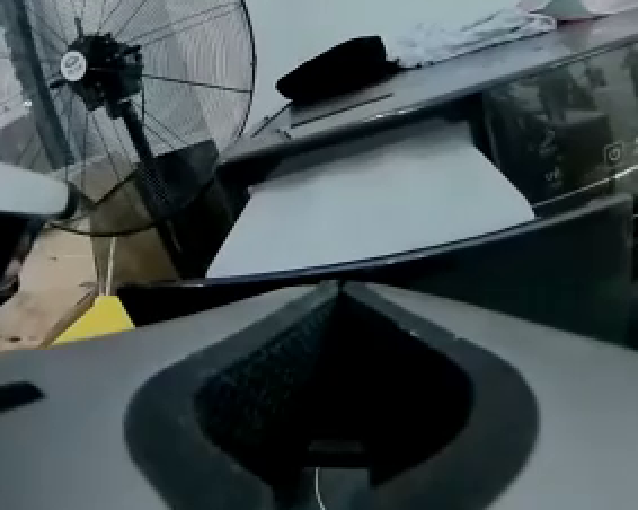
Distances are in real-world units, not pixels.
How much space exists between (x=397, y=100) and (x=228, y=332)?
206mm

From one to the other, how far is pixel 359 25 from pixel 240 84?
405 millimetres

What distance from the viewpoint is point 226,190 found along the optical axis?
26.9 centimetres

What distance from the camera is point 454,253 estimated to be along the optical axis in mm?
120

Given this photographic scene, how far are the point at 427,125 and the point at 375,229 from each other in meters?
0.092

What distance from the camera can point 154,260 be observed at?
4.128 ft

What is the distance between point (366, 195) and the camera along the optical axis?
0.202 m

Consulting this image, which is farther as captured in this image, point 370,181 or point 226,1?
point 226,1

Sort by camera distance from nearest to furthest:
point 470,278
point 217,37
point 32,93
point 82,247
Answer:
1. point 470,278
2. point 217,37
3. point 82,247
4. point 32,93

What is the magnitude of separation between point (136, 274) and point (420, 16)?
1253 millimetres

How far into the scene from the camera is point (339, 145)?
0.234 m

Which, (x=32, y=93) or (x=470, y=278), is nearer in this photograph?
(x=470, y=278)

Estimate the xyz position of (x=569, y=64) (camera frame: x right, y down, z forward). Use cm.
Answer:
(16.8, -11.3, 16.6)

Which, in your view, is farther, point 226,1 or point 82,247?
point 82,247

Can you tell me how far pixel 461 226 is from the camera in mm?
153

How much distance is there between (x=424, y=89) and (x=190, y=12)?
76.1 centimetres

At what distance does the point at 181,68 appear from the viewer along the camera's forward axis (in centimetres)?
78.5

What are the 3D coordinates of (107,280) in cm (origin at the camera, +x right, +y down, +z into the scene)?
(-66.6, 11.7, 104.3)

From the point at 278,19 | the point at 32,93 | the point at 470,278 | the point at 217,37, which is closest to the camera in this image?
the point at 470,278

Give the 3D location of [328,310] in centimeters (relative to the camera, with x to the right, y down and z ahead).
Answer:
(0.3, 1.7, 10.8)

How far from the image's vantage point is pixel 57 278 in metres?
1.082

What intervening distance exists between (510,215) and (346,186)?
0.104m

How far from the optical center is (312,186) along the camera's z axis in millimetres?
235
